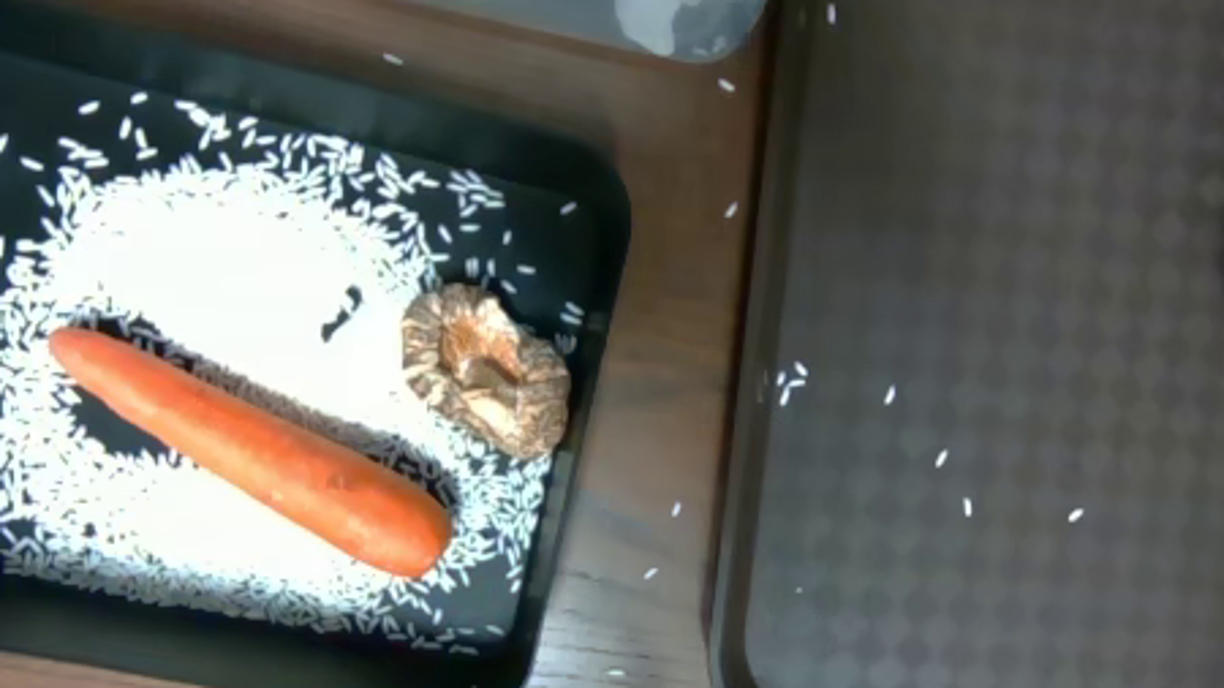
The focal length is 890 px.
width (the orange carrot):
24 mm.
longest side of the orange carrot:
136 mm.
